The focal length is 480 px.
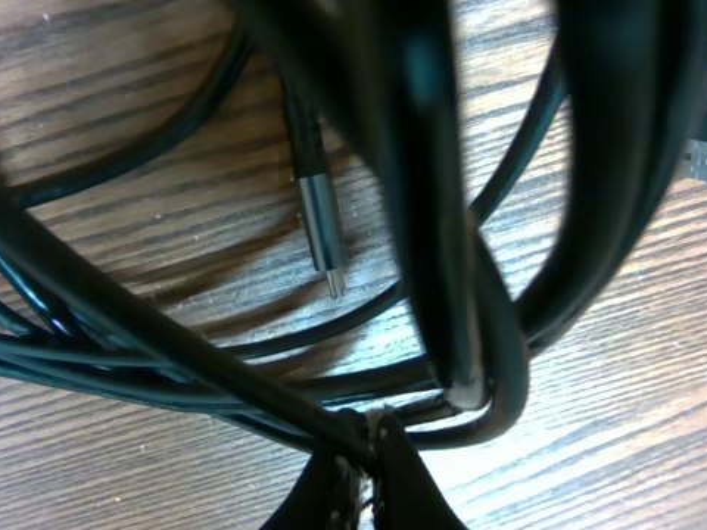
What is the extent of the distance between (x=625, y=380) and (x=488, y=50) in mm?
110

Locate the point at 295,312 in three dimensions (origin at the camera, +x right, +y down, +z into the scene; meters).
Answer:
(-0.015, 0.012, 0.125)

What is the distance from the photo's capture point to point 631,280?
5.07 inches

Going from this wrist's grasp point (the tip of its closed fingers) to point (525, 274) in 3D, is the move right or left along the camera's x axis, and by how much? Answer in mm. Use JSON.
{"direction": "right", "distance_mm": 42}

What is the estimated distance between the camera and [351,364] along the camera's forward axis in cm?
13.4

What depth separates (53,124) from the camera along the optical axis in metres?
0.10

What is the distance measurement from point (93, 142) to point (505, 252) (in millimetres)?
98

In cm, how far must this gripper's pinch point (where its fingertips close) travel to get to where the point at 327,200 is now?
5.0

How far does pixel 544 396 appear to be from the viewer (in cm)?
14.7

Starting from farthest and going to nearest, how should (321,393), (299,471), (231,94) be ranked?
(299,471)
(321,393)
(231,94)

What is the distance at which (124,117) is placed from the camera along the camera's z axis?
0.10 m

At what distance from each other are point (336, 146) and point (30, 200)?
0.07m

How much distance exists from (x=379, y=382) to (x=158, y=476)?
0.08 metres

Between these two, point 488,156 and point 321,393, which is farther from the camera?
point 321,393

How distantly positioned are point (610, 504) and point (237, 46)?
19.7 centimetres

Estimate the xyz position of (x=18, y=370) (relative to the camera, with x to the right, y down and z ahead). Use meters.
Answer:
(-0.082, 0.026, 0.120)

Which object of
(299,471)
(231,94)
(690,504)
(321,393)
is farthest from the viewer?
(690,504)

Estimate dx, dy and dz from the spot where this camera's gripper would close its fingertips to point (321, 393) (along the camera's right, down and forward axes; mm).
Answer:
(-12, 1, 36)

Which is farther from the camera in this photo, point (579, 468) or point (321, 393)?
point (579, 468)

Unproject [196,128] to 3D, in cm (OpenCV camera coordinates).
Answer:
(-3.3, -2.9, 10.2)

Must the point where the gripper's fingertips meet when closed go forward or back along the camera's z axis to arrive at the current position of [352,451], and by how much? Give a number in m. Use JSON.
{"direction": "back", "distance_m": 0.020}

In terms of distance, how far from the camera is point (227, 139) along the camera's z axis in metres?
0.10

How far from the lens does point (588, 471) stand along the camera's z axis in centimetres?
16.6

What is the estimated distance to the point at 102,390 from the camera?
4.81 inches

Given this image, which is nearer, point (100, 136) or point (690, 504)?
point (100, 136)

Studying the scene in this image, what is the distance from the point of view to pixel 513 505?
0.17 metres

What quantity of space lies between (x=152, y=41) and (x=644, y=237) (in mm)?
125
